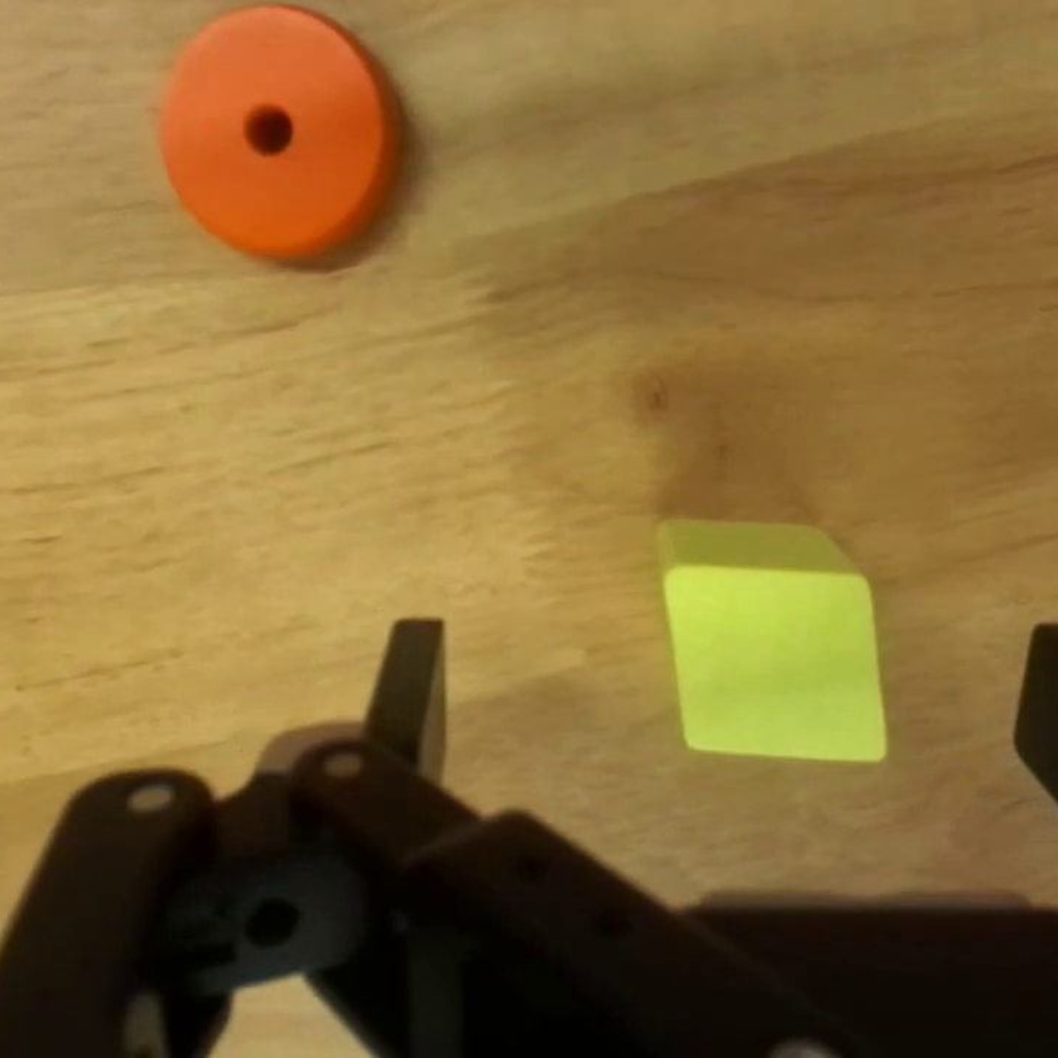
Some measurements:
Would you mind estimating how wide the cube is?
Approx. 2.8 centimeters.
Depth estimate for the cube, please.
Approx. 15.2 centimeters.
